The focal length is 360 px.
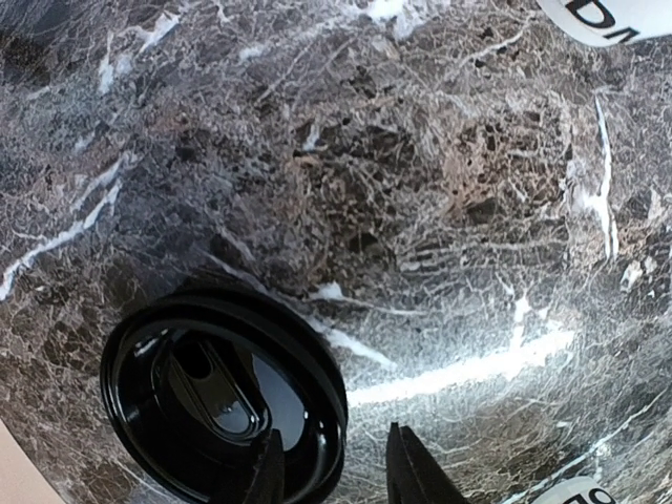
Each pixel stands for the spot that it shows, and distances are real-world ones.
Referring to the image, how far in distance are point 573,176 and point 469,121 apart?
52 mm

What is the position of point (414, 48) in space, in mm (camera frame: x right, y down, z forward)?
(32, -75, 115)

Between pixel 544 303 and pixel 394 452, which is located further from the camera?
pixel 544 303

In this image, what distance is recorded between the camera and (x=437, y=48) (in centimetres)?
11.4

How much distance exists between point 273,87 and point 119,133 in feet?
0.212

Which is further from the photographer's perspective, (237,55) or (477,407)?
(477,407)

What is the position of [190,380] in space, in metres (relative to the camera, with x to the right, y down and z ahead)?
(-0.053, 0.049, 0.128)

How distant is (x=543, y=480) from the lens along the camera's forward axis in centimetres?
15.2

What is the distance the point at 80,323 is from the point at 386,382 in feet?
0.456

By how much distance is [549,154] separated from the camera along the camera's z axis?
0.121 metres

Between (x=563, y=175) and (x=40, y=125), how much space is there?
0.227 metres

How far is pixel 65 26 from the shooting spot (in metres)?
0.111

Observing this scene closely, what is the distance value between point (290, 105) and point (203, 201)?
0.153 feet

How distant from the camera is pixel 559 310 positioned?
0.132 meters

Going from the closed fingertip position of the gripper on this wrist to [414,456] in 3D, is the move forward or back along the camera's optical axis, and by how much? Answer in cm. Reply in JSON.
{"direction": "back", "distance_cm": 2.0}

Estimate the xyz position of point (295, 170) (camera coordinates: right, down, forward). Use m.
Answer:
(-0.011, -0.029, 0.124)

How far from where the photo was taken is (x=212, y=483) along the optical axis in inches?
4.58

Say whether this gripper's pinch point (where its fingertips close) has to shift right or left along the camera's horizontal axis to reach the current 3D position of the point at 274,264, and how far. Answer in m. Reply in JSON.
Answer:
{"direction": "left", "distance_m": 0.022}

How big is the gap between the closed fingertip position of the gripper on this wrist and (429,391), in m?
0.062

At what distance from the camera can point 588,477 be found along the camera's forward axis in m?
0.152

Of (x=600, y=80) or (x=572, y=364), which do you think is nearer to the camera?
(x=600, y=80)

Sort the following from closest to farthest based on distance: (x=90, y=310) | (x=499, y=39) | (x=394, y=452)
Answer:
1. (x=394, y=452)
2. (x=499, y=39)
3. (x=90, y=310)

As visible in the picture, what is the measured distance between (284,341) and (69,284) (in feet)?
0.358

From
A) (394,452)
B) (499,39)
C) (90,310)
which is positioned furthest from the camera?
(90,310)

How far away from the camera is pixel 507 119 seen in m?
0.119

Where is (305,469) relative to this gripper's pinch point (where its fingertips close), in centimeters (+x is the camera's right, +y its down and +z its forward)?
(-1.0, 2.0, 1.6)

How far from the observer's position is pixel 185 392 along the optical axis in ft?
0.423
